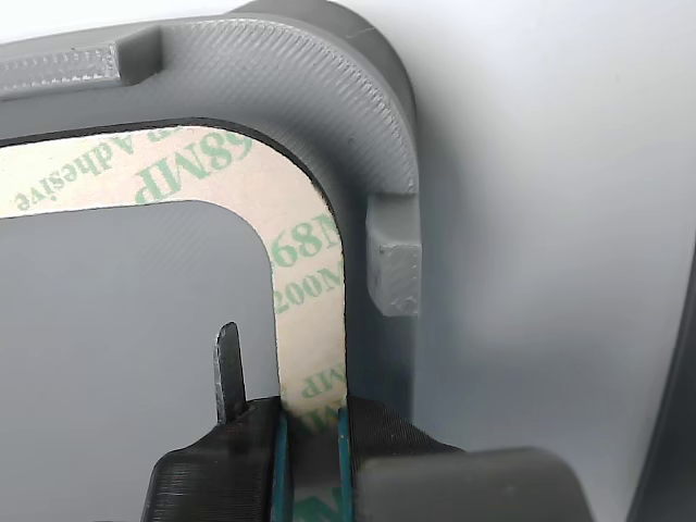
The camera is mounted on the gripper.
camera proximity point (x=643, y=399) vs point (x=593, y=50) ... Point (x=593, y=50).
farther from camera (point (x=539, y=280) vs point (x=313, y=57)) ... Point (x=539, y=280).
distance from camera to point (x=603, y=387) ... 20.9cm.
point (x=643, y=399) → point (x=313, y=57) length ... 15.2cm.
shallower of point (x=363, y=94) and point (x=443, y=325) ... Point (x=363, y=94).
distance between point (x=593, y=50) and point (x=539, y=280) ... 6.3cm.
